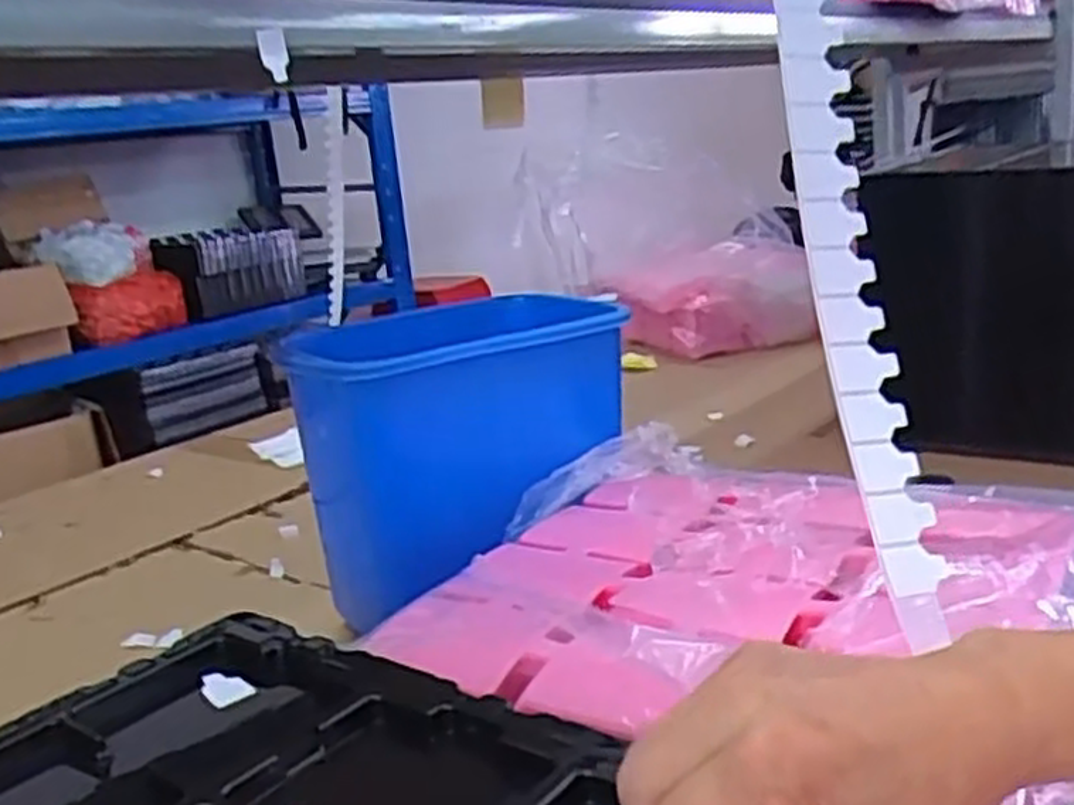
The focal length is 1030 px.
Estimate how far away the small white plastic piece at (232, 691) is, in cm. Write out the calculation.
Opposite edges: (200, 690), (257, 690)
True span: about 2.6 cm
Span in the image = 257 - 200 = 57 px
Depth = focal length * true span / span in the image = 1030 * 2.6 / 57 = 47.0 cm
